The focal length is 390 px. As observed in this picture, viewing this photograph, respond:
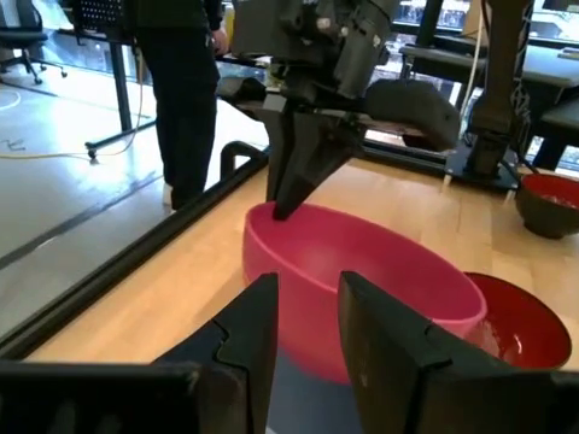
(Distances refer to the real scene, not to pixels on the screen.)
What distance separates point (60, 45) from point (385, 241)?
457.0 centimetres

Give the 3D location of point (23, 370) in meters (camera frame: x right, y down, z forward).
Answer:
(-0.024, 0.014, 0.034)

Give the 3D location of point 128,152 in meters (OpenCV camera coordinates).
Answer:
(-1.106, -0.442, 2.630)

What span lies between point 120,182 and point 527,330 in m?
2.282

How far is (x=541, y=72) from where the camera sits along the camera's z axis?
0.949 metres

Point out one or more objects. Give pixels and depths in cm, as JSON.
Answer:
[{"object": "pink bowl", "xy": [306, 316], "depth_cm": 18.9}]

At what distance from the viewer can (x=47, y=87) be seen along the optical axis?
3.578 metres

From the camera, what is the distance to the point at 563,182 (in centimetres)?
60.2

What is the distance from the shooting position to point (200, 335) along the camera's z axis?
6.8cm

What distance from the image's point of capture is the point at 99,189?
216.8 cm

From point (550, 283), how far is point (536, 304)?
0.549 ft

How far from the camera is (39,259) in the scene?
5.303 ft

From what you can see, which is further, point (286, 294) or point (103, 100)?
point (103, 100)

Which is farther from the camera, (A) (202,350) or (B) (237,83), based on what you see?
(B) (237,83)

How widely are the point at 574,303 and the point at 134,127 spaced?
3.055m

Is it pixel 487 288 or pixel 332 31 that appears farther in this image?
pixel 487 288

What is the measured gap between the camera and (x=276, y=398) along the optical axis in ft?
1.005

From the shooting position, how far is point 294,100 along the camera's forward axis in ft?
0.887
